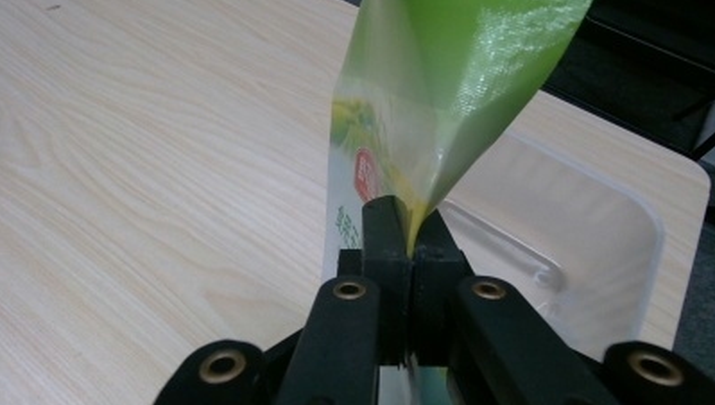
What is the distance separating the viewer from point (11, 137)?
355mm

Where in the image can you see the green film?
[448, 88]

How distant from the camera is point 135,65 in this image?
0.407 m

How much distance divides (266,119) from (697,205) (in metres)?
0.402

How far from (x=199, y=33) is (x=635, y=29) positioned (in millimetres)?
891

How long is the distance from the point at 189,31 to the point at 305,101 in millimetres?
171

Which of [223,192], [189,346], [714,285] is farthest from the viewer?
[714,285]

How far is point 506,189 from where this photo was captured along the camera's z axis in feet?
0.960

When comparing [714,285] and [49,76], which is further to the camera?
[714,285]

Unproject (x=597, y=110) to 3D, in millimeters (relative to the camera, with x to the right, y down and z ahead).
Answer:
(773, -298, 1240)

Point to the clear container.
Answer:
[610,258]

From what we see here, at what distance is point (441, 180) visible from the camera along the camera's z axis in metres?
0.087

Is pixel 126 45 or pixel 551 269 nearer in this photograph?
pixel 551 269

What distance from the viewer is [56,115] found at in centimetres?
36.9

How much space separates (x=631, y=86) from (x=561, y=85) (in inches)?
9.47

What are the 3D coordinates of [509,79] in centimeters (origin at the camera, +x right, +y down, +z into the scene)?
(3.1, -2.5, 7.8)

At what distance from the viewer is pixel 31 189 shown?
1.076 ft

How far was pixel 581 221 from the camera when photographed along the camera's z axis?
0.269m

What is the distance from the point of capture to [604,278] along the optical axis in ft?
0.845
